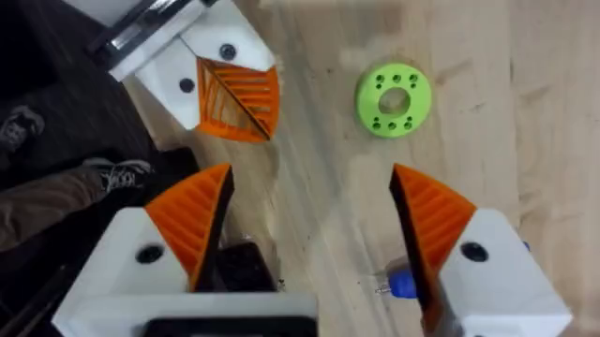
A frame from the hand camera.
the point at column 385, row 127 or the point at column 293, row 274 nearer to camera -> the point at column 385, row 127
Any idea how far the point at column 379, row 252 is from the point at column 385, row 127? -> 207 millimetres
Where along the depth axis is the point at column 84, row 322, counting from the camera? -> 93 millimetres
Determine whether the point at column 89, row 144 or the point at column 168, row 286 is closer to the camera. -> the point at column 168, row 286
